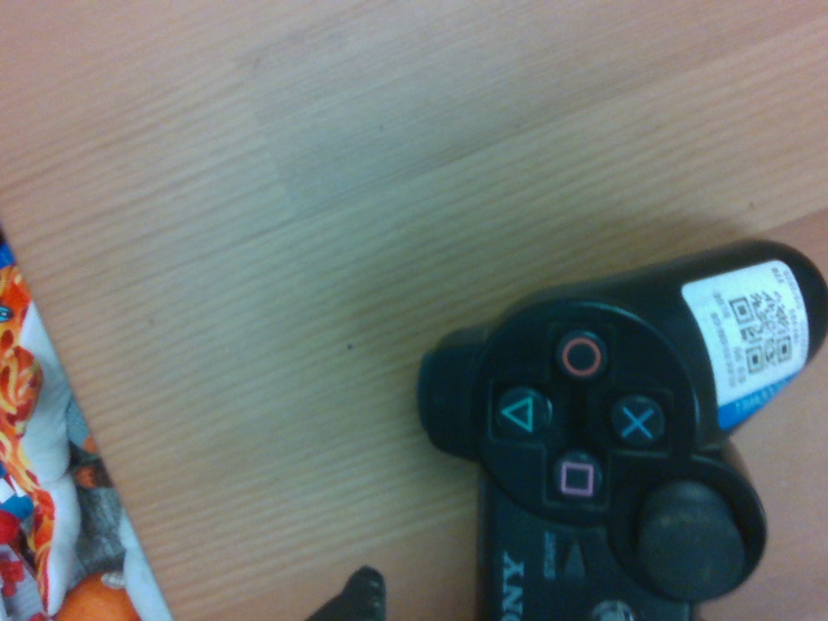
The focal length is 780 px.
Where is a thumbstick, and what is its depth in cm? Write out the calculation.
Pixel: (692, 540)
Opposite edges: (665, 484), (709, 597)
Apparent size = √((709 − 665)² + (597 − 484)²) = 121 px
Physical size ≈ 2.2 cm
Distance from the camera = focal length × physical size ÷ apparent size = 780 × 2.2 ÷ 121 = 14.2 cm
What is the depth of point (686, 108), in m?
0.212
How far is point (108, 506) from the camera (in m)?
0.665
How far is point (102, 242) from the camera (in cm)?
21.9
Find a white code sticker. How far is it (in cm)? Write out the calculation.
Pixel: (749, 329)
Opposite edges: (735, 269), (771, 396)
Apparent size = √((771 − 735)² + (396 − 269)²) = 132 px
Physical size ≈ 2.8 cm
Distance from the camera = focal length × physical size ÷ apparent size = 780 × 2.8 ÷ 132 = 16.5 cm
